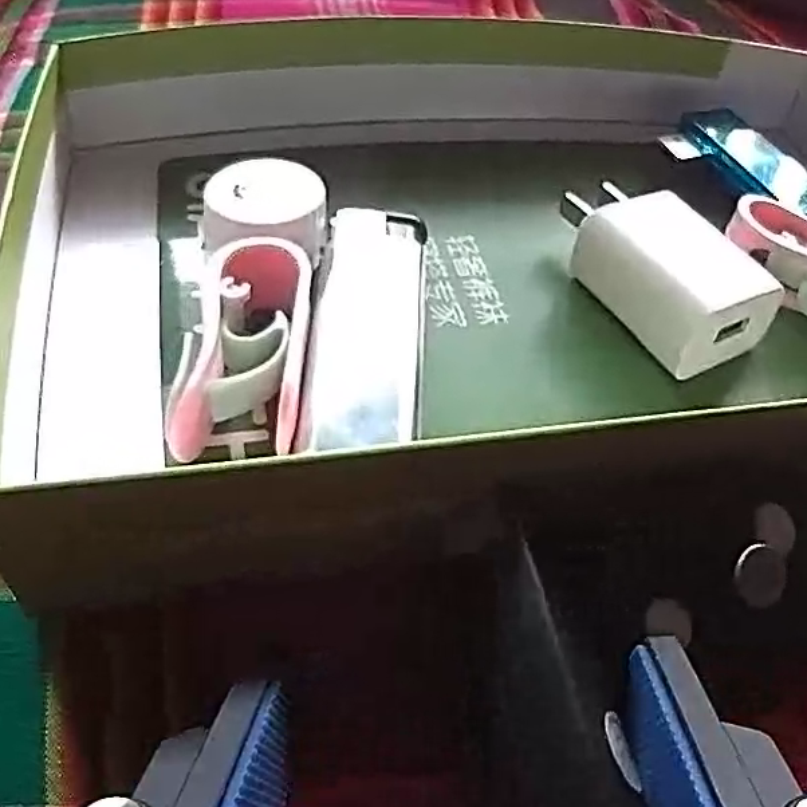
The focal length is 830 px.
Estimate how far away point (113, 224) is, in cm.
18.6
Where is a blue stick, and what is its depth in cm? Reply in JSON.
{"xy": [758, 158], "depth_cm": 22.2}
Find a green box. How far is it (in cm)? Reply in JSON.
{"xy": [221, 520], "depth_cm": 11.4}
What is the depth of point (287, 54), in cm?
20.3
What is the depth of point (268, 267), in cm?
16.2
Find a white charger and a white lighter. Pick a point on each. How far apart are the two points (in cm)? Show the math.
White charger: pixel (677, 299), depth ≈ 17.0 cm
White lighter: pixel (369, 326), depth ≈ 16.2 cm
Gap in the image plane ≈ 6.5 cm
Depth gap = 17.0 - 16.2 = 0.8 cm
Distance = sqrt(gap in the image plane^2 + depth gap^2) = sqrt(6.5^2 + 0.8^2) = 6.5 cm
